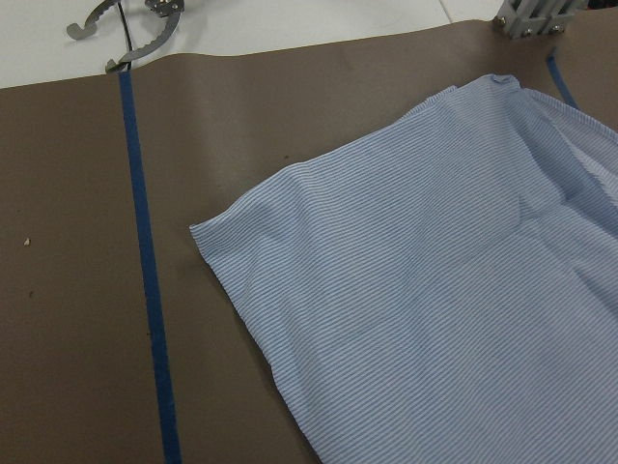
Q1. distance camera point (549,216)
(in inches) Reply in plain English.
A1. About 14.6 in from the camera.

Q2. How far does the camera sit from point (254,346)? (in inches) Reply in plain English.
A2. Estimated at 12.2 in.

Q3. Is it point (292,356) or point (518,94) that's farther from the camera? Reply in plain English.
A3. Point (518,94).

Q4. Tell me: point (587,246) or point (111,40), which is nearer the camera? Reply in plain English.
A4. That would be point (587,246).

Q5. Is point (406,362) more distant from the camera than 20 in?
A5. no

